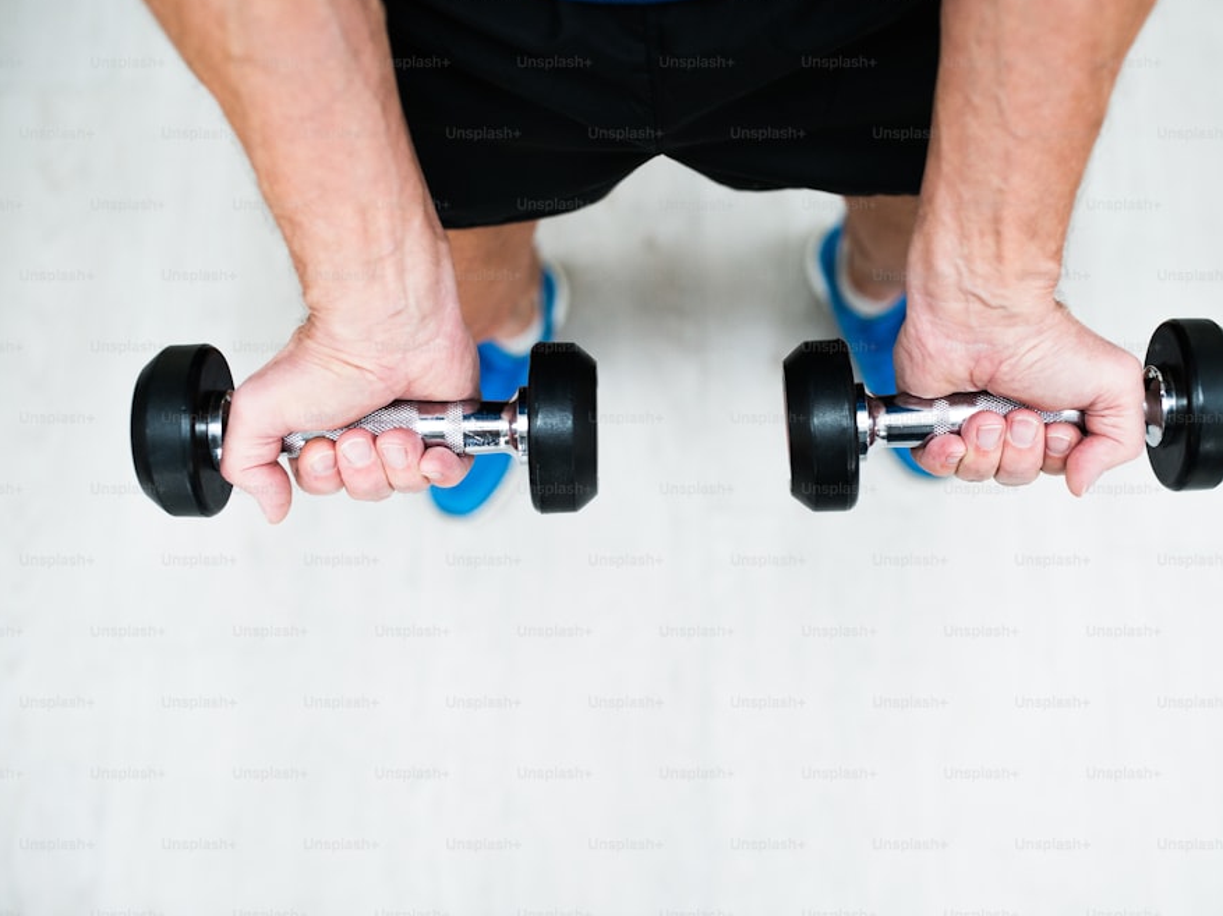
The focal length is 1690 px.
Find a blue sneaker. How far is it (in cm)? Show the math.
Location: (858, 325)
Endpoints: (819, 233), (928, 476)
Size in the image = √((928 - 819)² + (476 - 233)²) = 266 px
Physical size ≈ 19.3 cm
Depth = focal length × physical size / size in the image = 1690 × 19.3 / 266 = 122.6 cm
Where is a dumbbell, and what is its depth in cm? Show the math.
Location: (458, 427)
Endpoints: (131, 431), (596, 427)
Size in the image = √((596 - 131)² + (431 - 427)²) = 465 px
Physical size ≈ 24.4 cm
Depth = focal length × physical size / size in the image = 1690 × 24.4 / 465 = 88.7 cm
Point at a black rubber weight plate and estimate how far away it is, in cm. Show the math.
Location: (177, 432)
Endpoints: (177, 346), (180, 516)
Size in the image = √((180 - 177)² + (516 - 346)²) = 170 px
Physical size ≈ 8.9 cm
Depth = focal length × physical size / size in the image = 1690 × 8.9 / 170 = 88.5 cm
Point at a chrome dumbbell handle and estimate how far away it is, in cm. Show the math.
Location: (414, 417)
Endpoints: (205, 428), (526, 425)
Size in the image = √((526 - 205)² + (428 - 425)²) = 321 px
Physical size ≈ 17.3 cm
Depth = focal length × physical size / size in the image = 1690 × 17.3 / 321 = 91.1 cm
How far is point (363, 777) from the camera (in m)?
1.09
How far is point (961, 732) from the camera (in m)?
1.10
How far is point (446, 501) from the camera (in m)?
1.16
